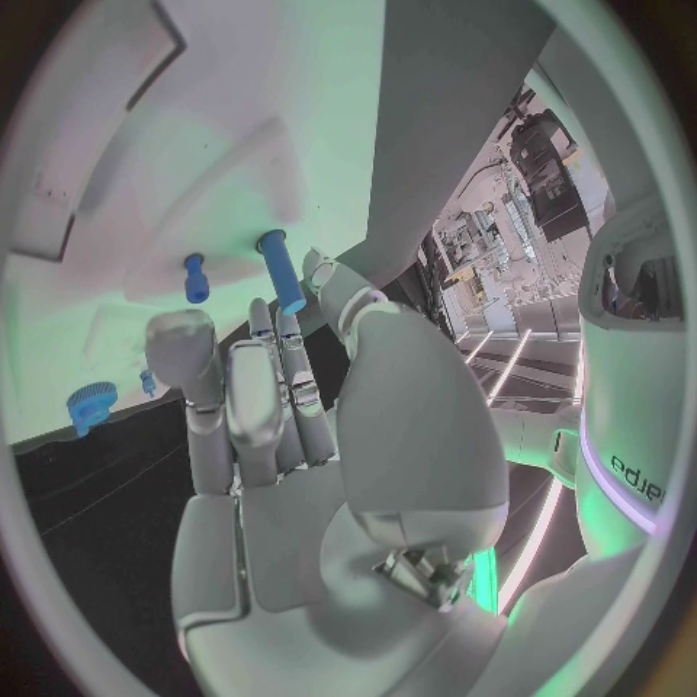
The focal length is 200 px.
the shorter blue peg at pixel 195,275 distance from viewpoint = 8.3 cm
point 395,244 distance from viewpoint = 30.9 cm
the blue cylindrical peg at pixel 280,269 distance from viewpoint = 11.3 cm
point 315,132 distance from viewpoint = 7.2 cm
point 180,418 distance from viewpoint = 64.3 cm
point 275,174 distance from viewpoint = 8.1 cm
